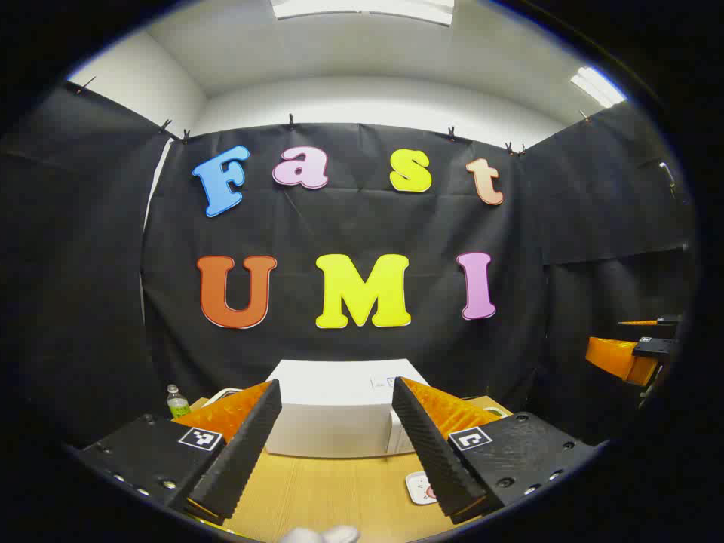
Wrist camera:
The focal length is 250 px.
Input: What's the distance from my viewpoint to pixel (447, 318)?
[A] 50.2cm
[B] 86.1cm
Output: B
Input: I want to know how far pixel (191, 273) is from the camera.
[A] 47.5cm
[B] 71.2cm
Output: B
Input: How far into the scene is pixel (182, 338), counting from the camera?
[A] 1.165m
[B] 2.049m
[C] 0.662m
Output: C
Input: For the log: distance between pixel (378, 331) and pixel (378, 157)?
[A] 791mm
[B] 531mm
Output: A
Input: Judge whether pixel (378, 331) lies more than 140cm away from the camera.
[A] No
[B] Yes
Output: A
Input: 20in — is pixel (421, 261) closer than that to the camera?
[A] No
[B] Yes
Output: A
